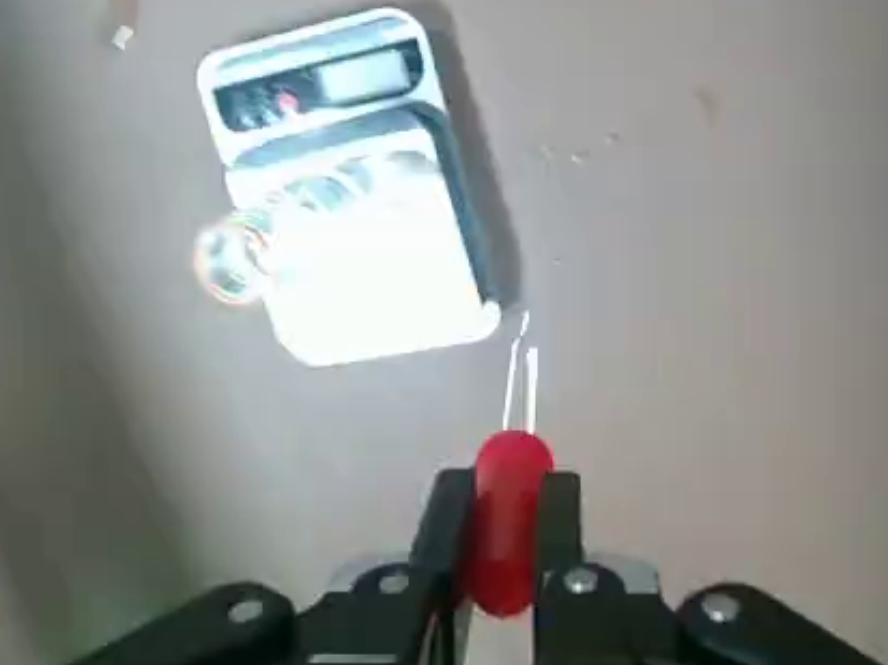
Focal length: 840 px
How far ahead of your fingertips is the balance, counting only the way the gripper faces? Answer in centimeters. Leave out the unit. 35.2
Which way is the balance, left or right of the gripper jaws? left
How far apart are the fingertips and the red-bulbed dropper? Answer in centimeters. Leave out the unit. 1.7
